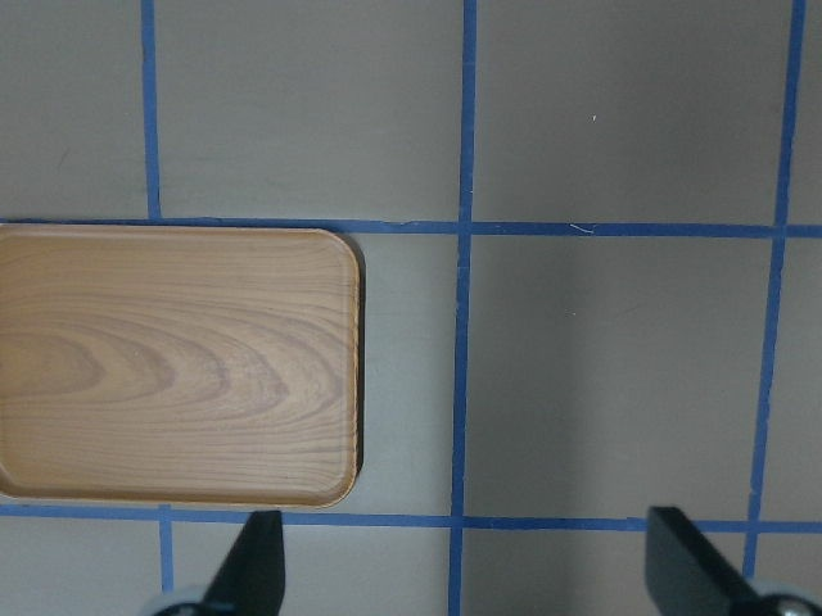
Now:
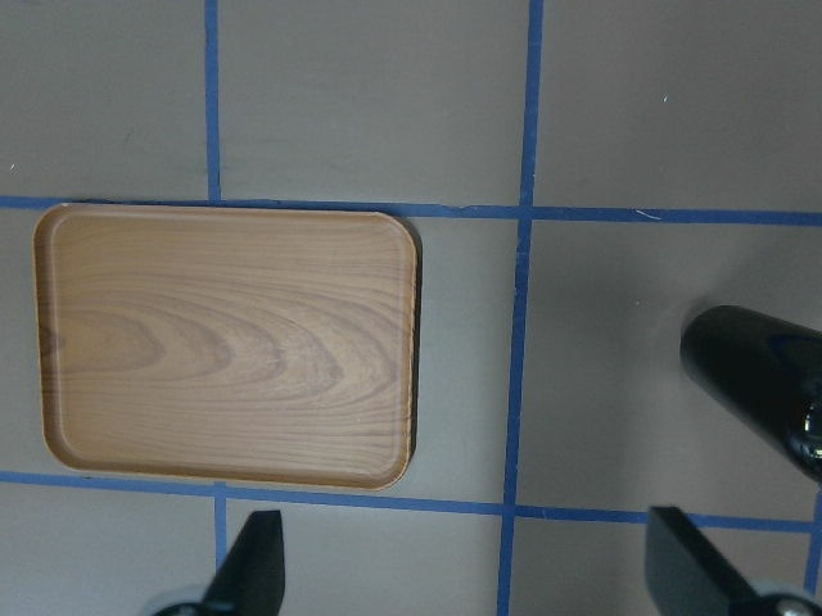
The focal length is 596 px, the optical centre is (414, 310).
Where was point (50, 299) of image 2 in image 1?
out of view
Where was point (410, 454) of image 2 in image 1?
[357, 470]
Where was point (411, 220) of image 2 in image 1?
[353, 236]
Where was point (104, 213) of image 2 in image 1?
[40, 234]
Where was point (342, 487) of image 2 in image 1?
[289, 505]
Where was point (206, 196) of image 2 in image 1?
[145, 215]
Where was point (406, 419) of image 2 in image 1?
[352, 434]
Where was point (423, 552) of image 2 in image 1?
[373, 568]
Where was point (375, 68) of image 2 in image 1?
[314, 88]
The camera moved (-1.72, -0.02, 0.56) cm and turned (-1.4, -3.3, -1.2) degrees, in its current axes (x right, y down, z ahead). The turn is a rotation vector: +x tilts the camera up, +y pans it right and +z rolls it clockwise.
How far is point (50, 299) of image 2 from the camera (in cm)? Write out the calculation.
In image 1: out of view, so can't triangulate
Estimated depth ≈ 49.1 cm
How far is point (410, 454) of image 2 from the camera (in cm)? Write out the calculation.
In image 1: (357, 470)
Lens distortion: small
With the camera's turn undone = (357, 470) rotated by (1.4, 3.3, 1.2) degrees = (389, 453)
Shift in x = 389 − 410 = -21 px
Pixels from centre = 389 − 414 = -25 px
Depth = (focal length × move right − pixels from centre × move ahead) ÷ shift = (596 × (-1.72) − (-25) × 0.56) ÷ (-21) = (-1025.12 − (-14)) ÷ (-21) = -1011.12 ÷ (-21) = 48.1 cm
